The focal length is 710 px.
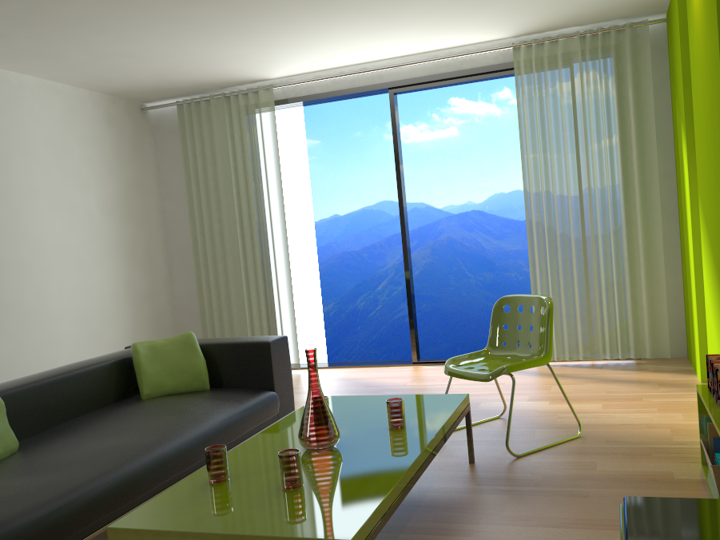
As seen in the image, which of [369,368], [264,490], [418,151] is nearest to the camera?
[264,490]

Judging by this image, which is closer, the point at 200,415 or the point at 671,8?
the point at 200,415

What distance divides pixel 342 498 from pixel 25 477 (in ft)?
4.32

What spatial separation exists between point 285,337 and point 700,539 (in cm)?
324

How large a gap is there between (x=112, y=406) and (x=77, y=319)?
2.23 m

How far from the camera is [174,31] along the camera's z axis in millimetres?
4757

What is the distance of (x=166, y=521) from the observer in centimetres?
219

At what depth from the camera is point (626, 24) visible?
533cm

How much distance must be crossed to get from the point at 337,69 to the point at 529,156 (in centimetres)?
184

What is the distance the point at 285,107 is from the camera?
6605mm

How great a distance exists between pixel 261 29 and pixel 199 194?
2.24 meters

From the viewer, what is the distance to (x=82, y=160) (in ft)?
19.7

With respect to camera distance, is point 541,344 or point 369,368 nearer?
point 541,344

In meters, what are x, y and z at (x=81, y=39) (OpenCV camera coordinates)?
(-1.84, -1.52, 4.76)

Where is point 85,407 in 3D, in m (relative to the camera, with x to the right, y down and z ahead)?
(-1.43, 0.72, 3.73)

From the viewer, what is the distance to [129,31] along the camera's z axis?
468 centimetres

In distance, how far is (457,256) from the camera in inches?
483

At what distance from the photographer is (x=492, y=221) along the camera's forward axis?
475 inches

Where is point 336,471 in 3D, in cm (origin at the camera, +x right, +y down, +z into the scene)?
(-8, 71, 250)

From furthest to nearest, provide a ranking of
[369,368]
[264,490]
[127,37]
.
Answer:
[369,368] > [127,37] > [264,490]

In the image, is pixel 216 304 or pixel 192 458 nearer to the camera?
pixel 192 458

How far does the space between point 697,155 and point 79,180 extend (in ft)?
15.4

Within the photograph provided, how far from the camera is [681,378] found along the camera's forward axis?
15.8ft
